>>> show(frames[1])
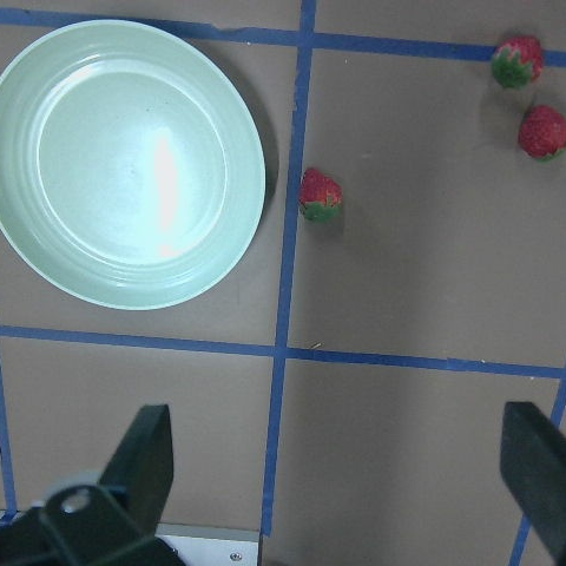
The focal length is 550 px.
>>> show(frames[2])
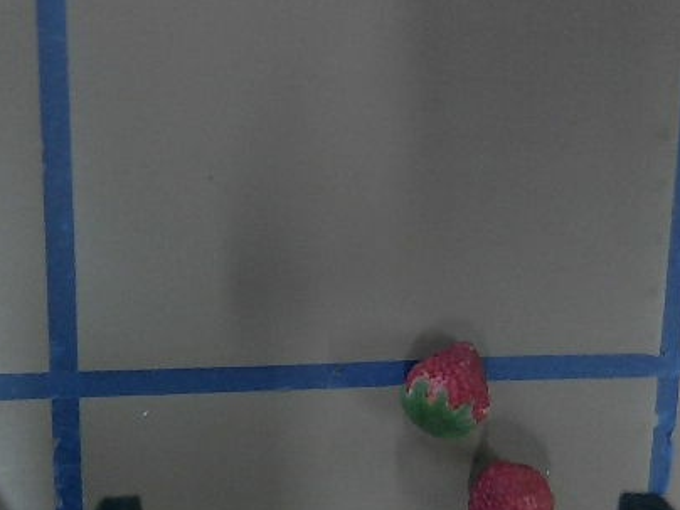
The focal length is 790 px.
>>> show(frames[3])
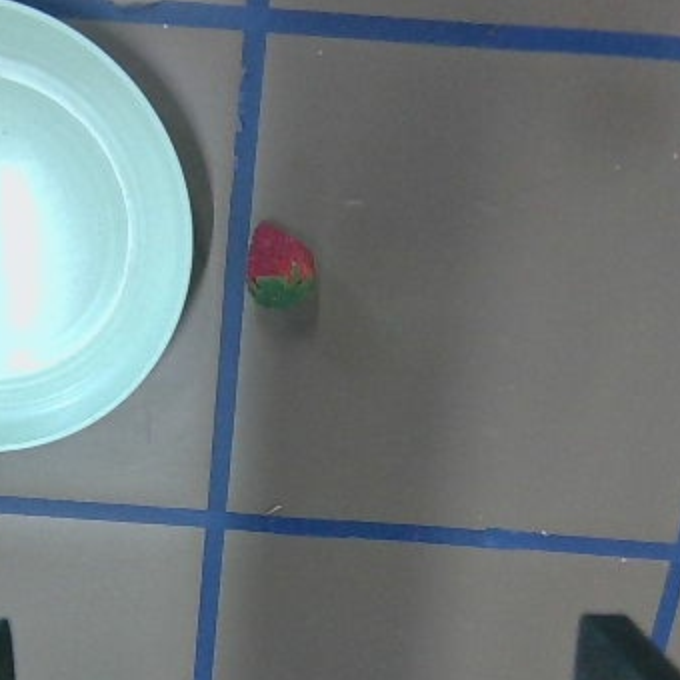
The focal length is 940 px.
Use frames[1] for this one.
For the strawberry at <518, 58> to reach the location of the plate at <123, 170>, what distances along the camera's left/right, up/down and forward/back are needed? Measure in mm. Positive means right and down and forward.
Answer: (-263, 60, 52)
